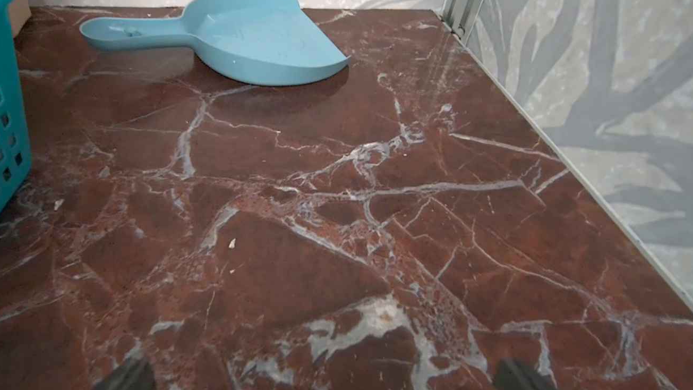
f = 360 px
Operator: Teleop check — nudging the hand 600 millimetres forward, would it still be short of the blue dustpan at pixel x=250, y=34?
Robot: No.
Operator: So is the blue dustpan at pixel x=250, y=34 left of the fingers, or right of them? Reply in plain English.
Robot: For alignment with the blue dustpan at pixel x=250, y=34, the direction of travel is left.
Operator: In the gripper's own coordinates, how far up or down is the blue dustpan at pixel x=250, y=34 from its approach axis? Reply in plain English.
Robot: The TCP, moving up or down in gripper coordinates to center on the blue dustpan at pixel x=250, y=34, needs to go 41 millimetres up.
